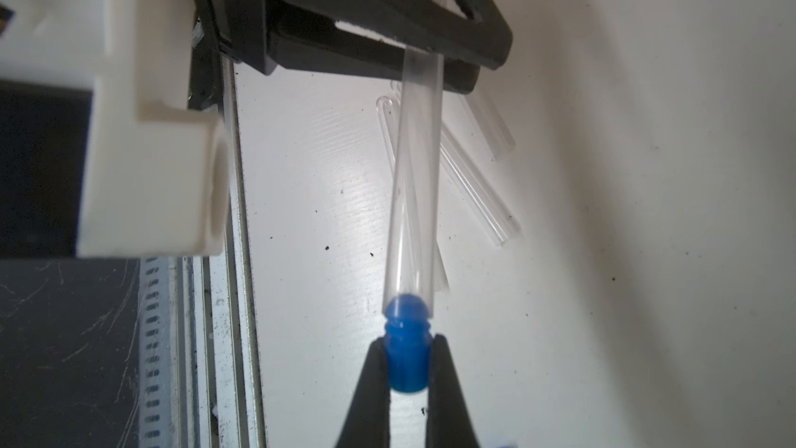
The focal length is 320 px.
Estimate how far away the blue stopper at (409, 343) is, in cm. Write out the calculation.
Real span ≈ 1.2 cm
Edge pixels: (384, 343), (430, 343)
Span in pixels = 430 − 384 = 46 px
Distance = focal length × real span / span in pixels = 320 × 1.2 / 46 = 8.3 cm
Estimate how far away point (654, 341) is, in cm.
18.0
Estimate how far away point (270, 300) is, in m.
0.263
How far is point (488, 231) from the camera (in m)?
0.219
